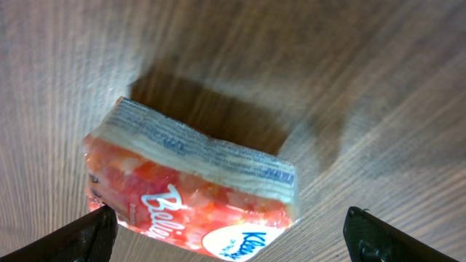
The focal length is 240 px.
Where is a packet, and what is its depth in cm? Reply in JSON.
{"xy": [198, 191], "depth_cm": 7.4}
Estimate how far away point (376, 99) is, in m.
0.082
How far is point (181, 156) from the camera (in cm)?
7.7
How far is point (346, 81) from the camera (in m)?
0.080
